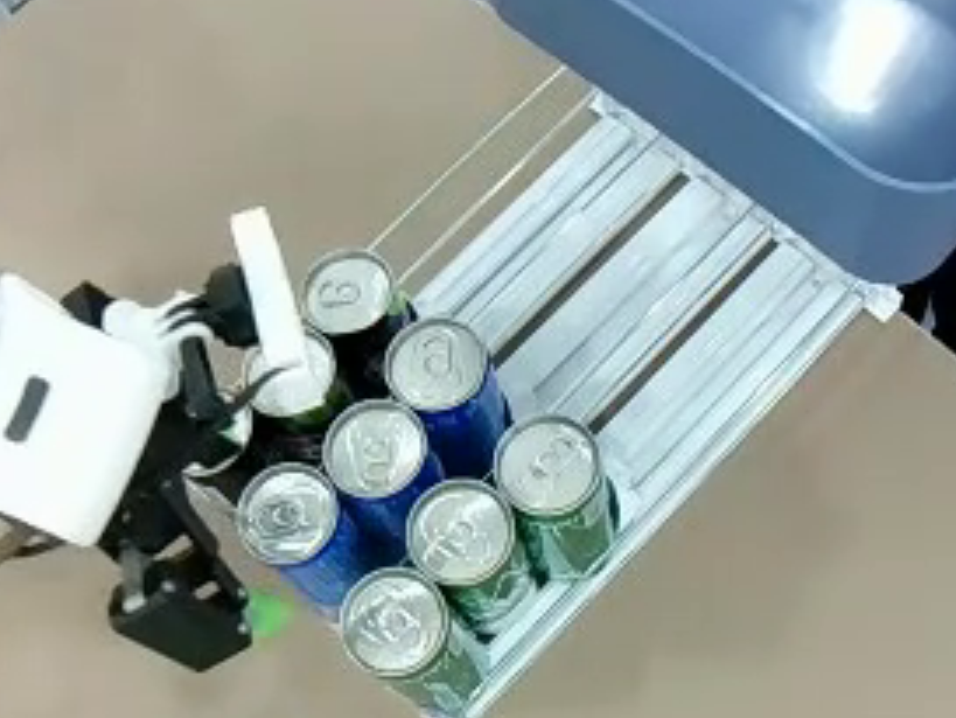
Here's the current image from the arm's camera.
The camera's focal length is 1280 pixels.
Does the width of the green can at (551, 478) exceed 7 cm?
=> no
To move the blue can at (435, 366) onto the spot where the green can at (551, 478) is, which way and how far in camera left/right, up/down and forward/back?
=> right: 5.6 cm, down: 5.4 cm, back: 2.8 cm
